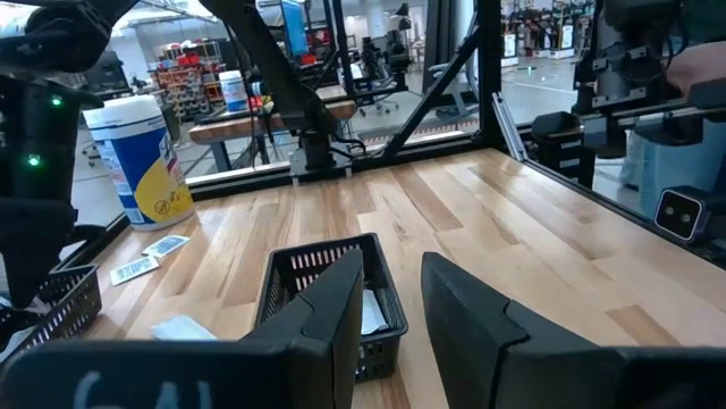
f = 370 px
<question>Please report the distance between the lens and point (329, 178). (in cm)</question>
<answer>73.5 centimeters</answer>
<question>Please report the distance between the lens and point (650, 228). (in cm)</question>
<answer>41.2 centimeters</answer>
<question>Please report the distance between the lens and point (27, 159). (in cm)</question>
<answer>30.3 centimeters</answer>
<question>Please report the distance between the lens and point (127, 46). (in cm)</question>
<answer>374.1 centimeters</answer>
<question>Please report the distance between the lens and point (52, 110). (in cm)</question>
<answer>31.8 centimeters</answer>
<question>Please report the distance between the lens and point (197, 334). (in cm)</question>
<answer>36.1 centimeters</answer>
